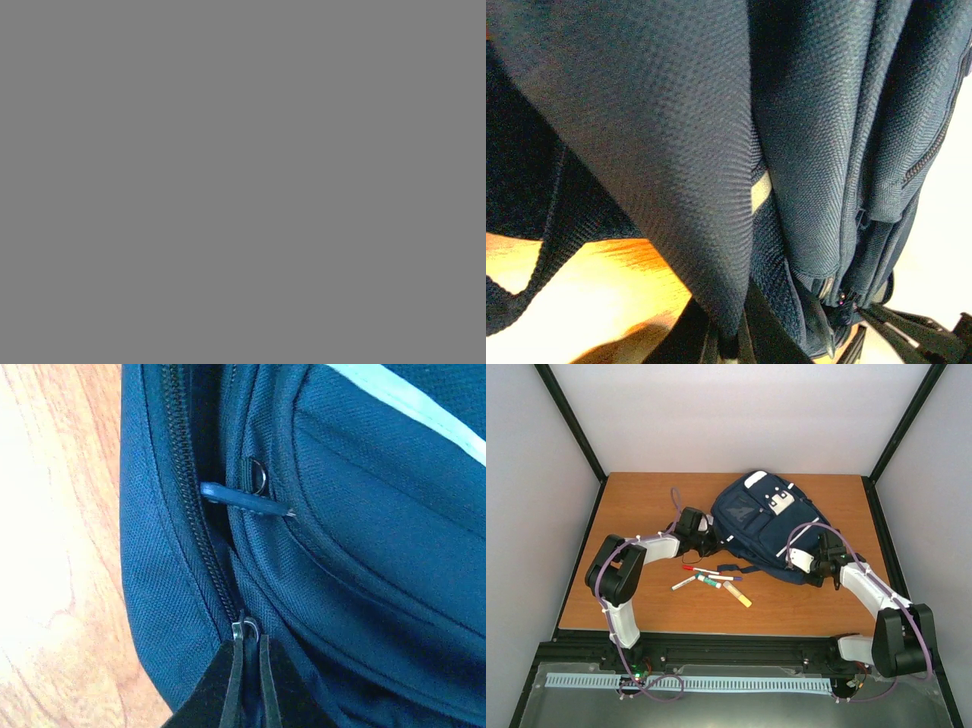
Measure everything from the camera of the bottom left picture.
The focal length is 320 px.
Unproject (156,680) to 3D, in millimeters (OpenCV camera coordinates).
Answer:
(-30, 47, 110)

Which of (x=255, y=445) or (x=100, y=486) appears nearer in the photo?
(x=255, y=445)

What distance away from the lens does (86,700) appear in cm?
13.7

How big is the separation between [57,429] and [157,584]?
8.4 cm

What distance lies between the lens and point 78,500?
0.133 metres

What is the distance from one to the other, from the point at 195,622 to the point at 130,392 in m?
0.070

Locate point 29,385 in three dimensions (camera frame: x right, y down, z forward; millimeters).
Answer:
(-86, -65, 126)

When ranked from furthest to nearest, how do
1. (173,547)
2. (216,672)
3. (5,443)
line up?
(5,443), (173,547), (216,672)

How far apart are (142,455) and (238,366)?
0.146 ft

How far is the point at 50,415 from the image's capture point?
129 mm

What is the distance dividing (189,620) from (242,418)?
67 mm

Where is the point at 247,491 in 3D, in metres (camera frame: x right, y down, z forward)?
(0.001, -0.018, 0.104)

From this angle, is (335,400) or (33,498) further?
(33,498)

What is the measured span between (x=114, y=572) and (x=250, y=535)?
0.069m

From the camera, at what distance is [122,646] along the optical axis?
14.0 cm

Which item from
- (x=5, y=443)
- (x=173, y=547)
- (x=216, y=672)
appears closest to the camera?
(x=216, y=672)

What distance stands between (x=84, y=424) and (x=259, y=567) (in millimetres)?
97

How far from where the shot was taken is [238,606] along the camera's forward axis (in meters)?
0.102

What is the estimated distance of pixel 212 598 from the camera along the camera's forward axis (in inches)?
3.80

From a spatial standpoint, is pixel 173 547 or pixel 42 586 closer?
pixel 173 547

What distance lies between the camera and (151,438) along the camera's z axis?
0.288ft

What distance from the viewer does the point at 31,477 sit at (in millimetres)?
128

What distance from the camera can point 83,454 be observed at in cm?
13.3
